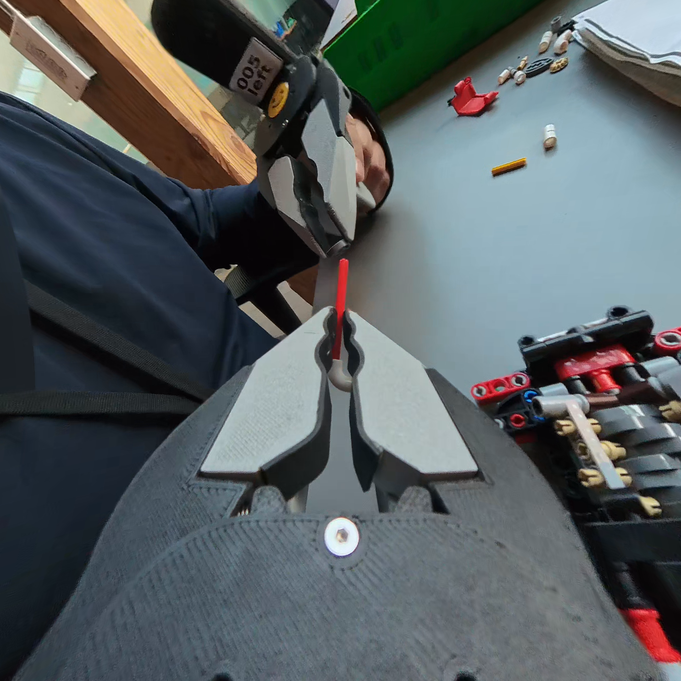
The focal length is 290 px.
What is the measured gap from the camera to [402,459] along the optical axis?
0.067 meters

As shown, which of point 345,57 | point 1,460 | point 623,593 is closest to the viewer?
point 623,593

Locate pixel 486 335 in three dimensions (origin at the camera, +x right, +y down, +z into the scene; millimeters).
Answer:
(86, -3, 169)

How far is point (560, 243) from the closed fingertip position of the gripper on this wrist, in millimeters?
140

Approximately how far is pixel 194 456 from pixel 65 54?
0.947m

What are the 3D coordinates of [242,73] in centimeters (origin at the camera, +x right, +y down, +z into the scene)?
(-7.2, -19.6, 20.9)

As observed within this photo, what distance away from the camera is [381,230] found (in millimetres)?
286

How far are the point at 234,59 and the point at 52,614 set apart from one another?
356 millimetres

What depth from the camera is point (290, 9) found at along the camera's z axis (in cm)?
462.9

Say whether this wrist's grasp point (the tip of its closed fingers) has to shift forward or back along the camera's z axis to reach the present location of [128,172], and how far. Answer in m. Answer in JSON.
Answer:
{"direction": "forward", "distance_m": 0.152}

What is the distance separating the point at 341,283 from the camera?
153 millimetres

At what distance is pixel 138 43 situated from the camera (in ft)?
2.144

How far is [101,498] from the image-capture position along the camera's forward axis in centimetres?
17.9

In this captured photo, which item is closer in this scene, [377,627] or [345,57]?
[377,627]

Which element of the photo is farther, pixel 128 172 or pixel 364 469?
pixel 128 172

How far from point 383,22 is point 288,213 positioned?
1.126 ft

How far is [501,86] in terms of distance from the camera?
283 millimetres

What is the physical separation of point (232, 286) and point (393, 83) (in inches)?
14.89

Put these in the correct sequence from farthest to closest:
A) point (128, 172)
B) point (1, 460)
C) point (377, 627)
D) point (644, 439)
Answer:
1. point (128, 172)
2. point (1, 460)
3. point (644, 439)
4. point (377, 627)

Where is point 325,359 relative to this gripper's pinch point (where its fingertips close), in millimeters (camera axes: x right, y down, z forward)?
(-5, 21, -43)

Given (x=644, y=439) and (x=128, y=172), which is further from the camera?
(x=128, y=172)

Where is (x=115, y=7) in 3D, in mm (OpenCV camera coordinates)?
(-496, -736, 631)

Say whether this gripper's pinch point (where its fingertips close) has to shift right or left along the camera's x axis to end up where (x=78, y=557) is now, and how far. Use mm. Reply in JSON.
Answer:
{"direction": "left", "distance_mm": 151}

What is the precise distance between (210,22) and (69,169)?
0.179 metres

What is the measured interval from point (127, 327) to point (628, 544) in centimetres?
28.6

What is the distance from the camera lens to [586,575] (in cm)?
4.9

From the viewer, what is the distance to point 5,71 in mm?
2561
